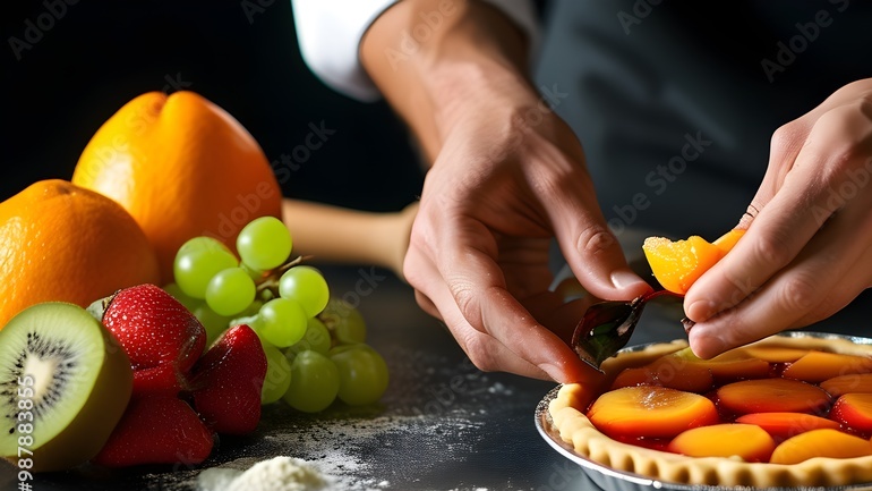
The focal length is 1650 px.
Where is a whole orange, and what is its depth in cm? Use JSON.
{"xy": [180, 170], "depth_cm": 89.0}
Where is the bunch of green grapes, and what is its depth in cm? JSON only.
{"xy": [281, 316], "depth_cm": 80.8}
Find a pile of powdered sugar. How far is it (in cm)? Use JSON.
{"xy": [275, 489], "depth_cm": 71.4}
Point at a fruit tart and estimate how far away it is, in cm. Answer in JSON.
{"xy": [772, 413], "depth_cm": 71.1}
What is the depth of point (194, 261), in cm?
81.8
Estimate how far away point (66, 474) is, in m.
0.745
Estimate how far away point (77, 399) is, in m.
0.709
